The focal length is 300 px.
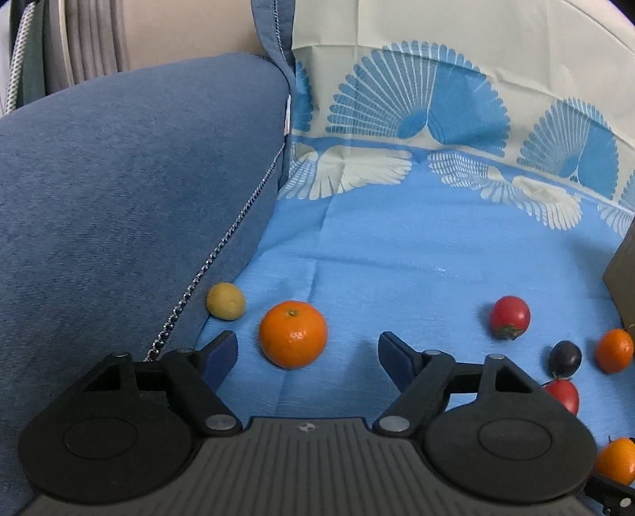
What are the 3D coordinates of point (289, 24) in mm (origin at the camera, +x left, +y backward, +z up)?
(30, -324, 352)

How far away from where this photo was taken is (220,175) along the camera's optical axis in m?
0.193

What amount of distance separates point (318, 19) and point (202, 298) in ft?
1.299

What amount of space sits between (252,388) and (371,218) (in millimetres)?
186

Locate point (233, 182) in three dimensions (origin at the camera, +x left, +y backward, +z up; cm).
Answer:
(5.8, -21.5, 6.3)

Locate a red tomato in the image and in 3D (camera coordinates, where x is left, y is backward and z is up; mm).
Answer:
[509, 317], at (-137, -166, -36)

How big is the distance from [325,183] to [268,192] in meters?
0.086

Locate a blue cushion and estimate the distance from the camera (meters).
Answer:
(118,178), 0.107 meters

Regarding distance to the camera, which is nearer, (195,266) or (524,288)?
(195,266)

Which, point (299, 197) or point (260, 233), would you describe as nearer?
point (260, 233)

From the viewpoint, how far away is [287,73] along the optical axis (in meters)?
0.344

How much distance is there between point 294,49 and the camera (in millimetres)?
340

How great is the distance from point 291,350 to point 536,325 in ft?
0.637

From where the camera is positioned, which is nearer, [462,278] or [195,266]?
[195,266]

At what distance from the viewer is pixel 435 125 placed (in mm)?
365

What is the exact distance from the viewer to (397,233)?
0.258 meters

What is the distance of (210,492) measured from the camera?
0.039 m

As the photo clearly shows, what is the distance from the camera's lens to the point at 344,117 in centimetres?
37.4

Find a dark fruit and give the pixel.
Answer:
(565, 358)

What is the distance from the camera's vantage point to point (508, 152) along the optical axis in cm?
35.4
